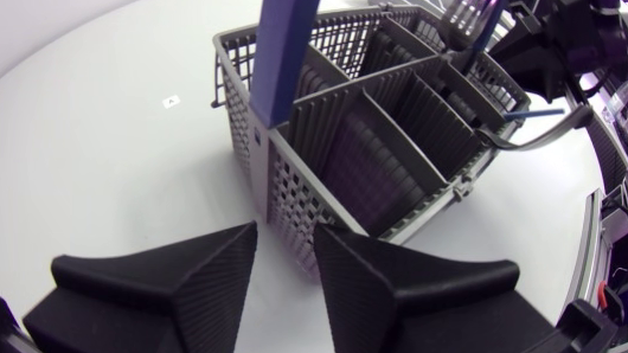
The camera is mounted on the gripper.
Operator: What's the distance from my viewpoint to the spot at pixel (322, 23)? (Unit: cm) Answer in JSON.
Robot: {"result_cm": 18.8}
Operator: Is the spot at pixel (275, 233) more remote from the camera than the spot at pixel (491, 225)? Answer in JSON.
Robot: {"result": false}
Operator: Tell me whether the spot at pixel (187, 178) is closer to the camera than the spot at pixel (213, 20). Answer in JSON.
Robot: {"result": true}
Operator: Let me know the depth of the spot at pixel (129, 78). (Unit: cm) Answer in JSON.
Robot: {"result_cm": 26.3}
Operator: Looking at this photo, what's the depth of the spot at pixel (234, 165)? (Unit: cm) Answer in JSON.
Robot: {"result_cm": 23.0}
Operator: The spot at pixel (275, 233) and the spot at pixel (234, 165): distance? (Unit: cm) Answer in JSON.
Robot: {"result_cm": 7.3}
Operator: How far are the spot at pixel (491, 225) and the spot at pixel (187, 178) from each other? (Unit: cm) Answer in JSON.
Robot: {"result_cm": 31.1}
